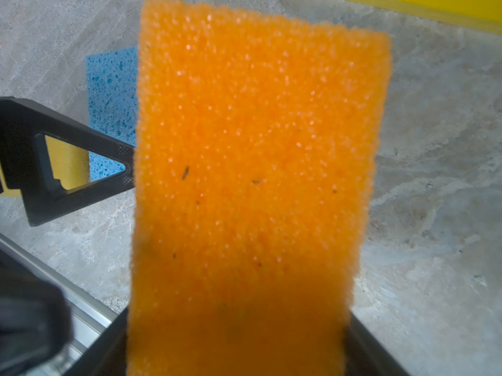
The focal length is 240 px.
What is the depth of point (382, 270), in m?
0.200
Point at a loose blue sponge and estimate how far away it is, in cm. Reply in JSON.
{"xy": [111, 94], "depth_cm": 24.1}
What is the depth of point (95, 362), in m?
0.062
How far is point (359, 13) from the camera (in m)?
0.209
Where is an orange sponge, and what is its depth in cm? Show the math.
Pixel: (252, 176)
Opposite edges: (135, 190), (370, 199)
Size in the image = sqrt((370 - 135)^2 + (199 - 190)^2) = 235 px
Actual size ≈ 6.4 cm
Distance from the camera = focal length * actual size / size in the image = 240 * 6.4 / 235 = 6.5 cm
